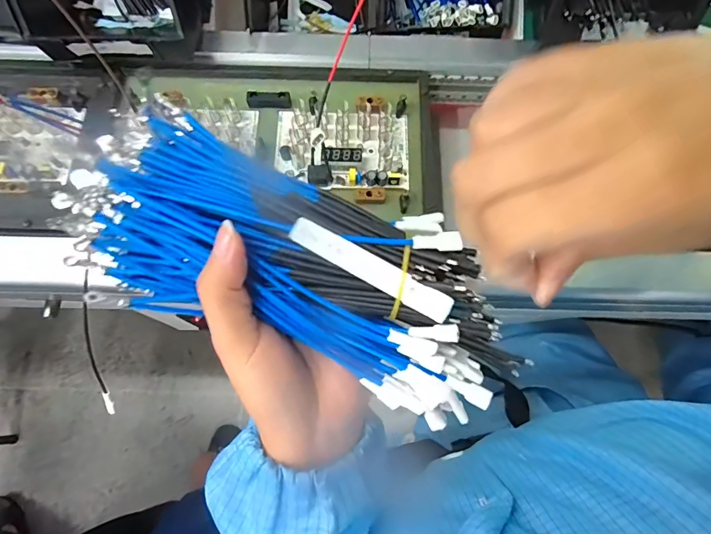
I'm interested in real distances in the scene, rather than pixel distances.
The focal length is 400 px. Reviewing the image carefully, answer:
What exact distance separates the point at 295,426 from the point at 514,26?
52.1 cm

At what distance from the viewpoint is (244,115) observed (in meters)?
0.43

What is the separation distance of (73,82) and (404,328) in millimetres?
467

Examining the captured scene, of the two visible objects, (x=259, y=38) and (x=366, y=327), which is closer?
(x=366, y=327)

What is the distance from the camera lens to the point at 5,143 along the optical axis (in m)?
0.41

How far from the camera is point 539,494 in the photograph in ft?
0.74

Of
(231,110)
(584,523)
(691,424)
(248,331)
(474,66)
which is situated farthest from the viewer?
(474,66)

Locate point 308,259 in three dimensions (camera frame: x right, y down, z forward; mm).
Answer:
(-22, -3, 187)

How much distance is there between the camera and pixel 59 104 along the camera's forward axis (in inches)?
16.47

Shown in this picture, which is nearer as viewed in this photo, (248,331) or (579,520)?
(248,331)

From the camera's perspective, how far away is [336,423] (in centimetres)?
19.6

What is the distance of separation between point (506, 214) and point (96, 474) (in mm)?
1251

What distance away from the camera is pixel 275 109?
1.409ft

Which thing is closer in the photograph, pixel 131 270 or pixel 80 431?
pixel 131 270

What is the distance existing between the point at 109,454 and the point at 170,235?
44.87 inches

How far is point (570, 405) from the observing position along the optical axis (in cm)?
41.9

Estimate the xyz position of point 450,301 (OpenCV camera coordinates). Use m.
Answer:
(0.042, 0.015, 0.177)

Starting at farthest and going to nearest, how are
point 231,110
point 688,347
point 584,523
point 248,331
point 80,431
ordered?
point 80,431
point 688,347
point 231,110
point 584,523
point 248,331

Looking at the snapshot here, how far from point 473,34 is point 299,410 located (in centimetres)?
47.7

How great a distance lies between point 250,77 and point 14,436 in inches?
45.43

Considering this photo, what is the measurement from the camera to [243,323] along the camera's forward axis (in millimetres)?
174

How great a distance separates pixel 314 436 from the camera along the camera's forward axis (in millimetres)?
192

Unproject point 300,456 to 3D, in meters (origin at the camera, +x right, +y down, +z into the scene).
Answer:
(-0.026, 0.091, 0.192)
